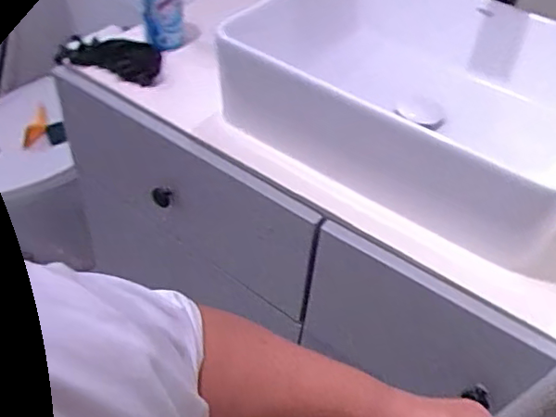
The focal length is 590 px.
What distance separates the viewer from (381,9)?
98.6 cm

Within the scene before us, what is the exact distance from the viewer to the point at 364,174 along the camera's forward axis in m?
0.815

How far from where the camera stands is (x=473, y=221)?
76.7 centimetres

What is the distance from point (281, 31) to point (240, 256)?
0.512 meters

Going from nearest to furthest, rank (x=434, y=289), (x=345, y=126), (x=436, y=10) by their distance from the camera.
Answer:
(x=434, y=289) → (x=345, y=126) → (x=436, y=10)

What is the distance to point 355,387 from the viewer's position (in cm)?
43.0

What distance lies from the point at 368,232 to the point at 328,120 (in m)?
0.155

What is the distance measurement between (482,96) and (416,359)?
0.451 metres

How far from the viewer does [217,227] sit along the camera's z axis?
856 mm

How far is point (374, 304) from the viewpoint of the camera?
2.411 ft

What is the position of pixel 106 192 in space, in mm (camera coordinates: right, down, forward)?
(-285, -27, 985)

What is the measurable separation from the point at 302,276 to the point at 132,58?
1.487ft

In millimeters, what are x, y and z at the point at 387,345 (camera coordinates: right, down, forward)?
(140, 175, 759)

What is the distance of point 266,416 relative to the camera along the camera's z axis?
16.56 inches

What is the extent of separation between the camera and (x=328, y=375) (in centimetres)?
43.3

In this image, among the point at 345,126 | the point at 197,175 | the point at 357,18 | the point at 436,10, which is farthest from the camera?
the point at 357,18

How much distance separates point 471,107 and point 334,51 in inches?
11.33

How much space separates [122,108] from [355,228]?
0.392 meters

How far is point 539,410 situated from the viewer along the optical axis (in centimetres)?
34.0

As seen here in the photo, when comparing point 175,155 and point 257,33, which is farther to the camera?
point 257,33

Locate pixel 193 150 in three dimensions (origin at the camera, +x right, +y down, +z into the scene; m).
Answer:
(-0.115, -0.079, 0.808)

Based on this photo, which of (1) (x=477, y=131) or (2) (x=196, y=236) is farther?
(1) (x=477, y=131)
